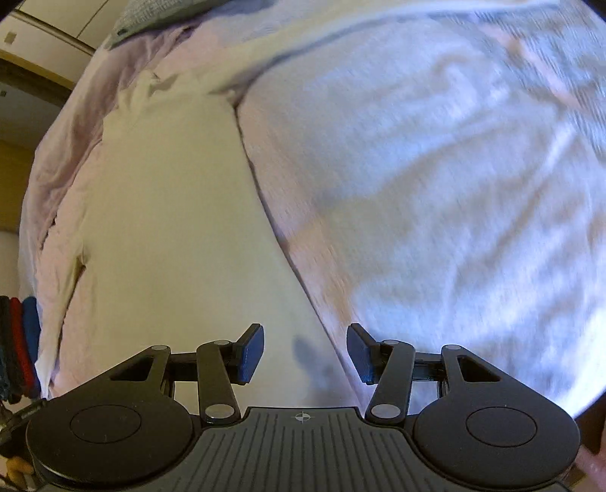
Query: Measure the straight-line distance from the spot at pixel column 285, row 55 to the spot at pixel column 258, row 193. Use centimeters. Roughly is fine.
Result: 18 centimeters
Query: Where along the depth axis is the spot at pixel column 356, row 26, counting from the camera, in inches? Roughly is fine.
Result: 9 inches
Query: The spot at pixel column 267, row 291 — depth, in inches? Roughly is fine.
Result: 9 inches
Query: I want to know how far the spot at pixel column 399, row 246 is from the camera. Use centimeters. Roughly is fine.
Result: 18 centimeters
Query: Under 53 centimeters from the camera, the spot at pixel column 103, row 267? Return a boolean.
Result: true
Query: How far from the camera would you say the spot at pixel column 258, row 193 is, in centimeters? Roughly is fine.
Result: 24 centimeters
